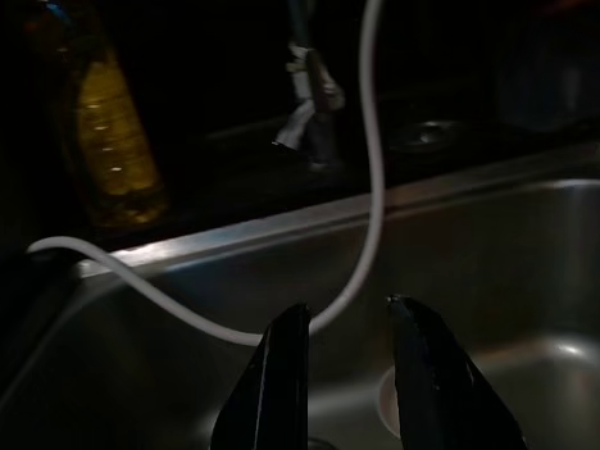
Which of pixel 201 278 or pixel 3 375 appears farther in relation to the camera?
pixel 201 278

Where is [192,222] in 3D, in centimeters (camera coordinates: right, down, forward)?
(-10.1, -0.2, 48.3)

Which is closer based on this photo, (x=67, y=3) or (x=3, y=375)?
(x=3, y=375)

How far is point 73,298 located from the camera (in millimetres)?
446

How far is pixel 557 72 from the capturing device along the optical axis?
17.79 inches

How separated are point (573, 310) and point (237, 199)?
0.335m

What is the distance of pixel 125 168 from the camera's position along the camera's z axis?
1.602ft

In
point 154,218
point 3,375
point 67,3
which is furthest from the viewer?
point 154,218

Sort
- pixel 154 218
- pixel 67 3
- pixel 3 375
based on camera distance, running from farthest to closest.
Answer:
1. pixel 154 218
2. pixel 67 3
3. pixel 3 375

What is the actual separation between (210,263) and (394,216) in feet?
0.559

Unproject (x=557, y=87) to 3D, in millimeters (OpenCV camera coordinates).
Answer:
(230, -123, 458)

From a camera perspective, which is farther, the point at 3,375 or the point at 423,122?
the point at 423,122

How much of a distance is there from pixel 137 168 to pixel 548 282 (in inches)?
15.70

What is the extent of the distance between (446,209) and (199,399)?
29.3 centimetres

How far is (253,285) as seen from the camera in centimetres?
47.8

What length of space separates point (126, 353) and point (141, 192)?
151mm

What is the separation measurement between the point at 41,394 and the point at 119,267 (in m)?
0.125

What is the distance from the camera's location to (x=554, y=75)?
45.3cm

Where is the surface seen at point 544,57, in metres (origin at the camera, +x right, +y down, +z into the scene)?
(0.213, -0.146, 0.447)

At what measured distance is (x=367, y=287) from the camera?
47.4 cm

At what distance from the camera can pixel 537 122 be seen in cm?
47.2

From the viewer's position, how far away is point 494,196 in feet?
1.481

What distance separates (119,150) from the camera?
481mm
